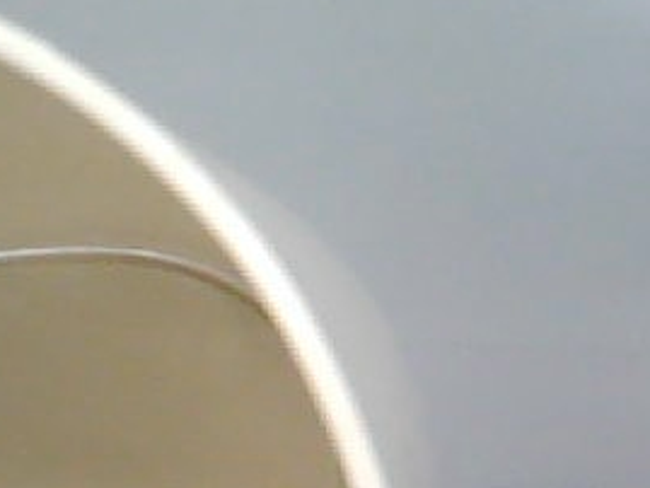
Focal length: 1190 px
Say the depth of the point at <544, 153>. Maybe 1.427 m.
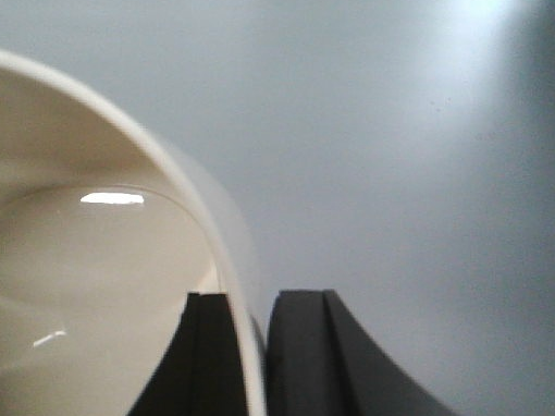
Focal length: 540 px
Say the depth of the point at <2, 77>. Maybe 0.133 m.
